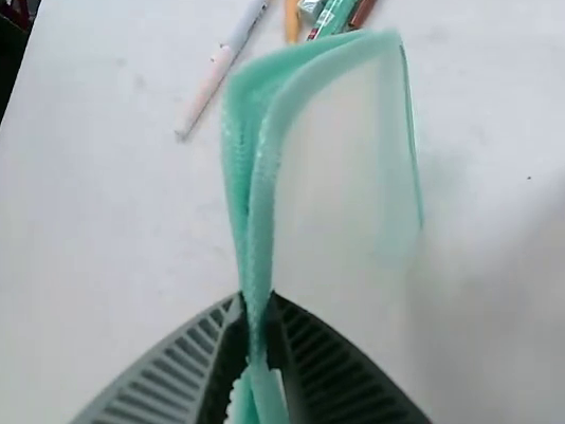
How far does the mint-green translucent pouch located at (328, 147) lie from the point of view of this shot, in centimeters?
Somewhere near 31.5 cm.

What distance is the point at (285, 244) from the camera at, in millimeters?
321 mm from the camera.

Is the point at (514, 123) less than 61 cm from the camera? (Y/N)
Y.

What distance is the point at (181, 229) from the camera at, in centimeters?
The depth is 37.9 cm.

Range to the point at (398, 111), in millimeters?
The depth is 307 mm.

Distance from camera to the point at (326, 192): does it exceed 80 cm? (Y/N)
N.

